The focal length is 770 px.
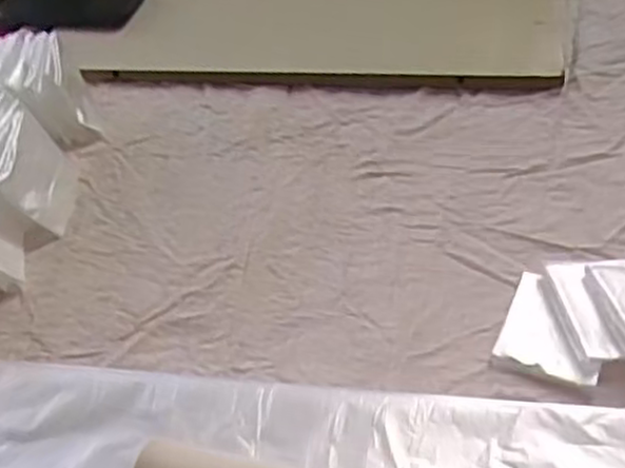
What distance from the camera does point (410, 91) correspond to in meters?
0.694

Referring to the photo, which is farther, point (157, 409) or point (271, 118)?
point (271, 118)

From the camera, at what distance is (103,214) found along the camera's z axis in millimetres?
600

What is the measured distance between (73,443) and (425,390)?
0.205m

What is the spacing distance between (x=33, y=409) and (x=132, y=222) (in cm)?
17.4

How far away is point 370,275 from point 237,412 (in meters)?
0.140

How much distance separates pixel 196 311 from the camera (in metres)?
0.520

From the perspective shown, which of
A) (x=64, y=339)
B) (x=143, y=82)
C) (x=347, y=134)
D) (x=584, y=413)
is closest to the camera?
(x=584, y=413)

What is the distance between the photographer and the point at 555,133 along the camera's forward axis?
2.056ft

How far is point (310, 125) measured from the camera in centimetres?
66.4

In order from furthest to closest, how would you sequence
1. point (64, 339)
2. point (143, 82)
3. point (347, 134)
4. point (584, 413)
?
point (143, 82) → point (347, 134) → point (64, 339) → point (584, 413)

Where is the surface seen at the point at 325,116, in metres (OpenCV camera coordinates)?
(0.011, -0.102, 0.673)

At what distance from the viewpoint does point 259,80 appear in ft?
2.382

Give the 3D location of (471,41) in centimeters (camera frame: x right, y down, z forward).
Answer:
(15.4, -18.6, 74.3)

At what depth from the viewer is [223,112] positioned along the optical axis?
0.690 m

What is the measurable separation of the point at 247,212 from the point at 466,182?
6.66 inches

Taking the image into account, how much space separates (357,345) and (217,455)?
0.129 metres

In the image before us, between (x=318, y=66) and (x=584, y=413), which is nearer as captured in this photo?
(x=584, y=413)

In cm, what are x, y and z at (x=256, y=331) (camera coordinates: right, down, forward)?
(-3.6, 6.3, 50.5)

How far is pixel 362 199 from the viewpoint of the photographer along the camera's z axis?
587mm

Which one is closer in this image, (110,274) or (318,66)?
(110,274)

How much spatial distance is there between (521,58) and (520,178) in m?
0.170

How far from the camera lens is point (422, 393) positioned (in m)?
0.455
